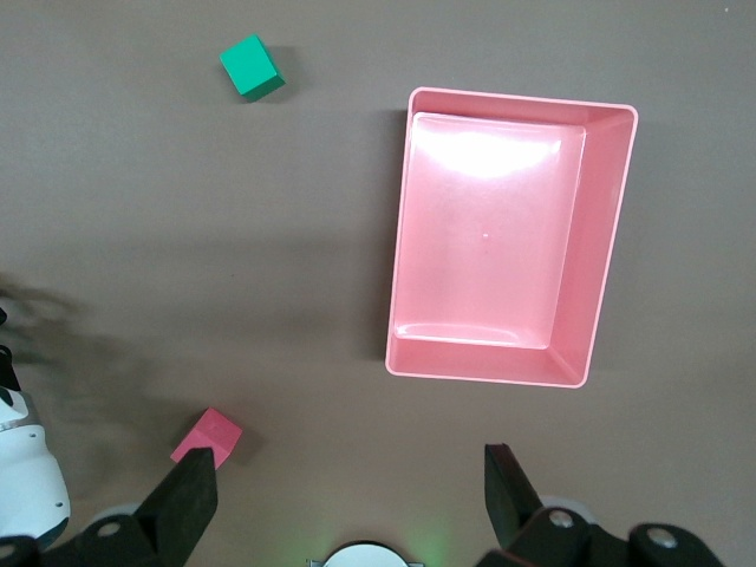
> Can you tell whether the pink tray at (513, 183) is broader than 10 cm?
Yes.
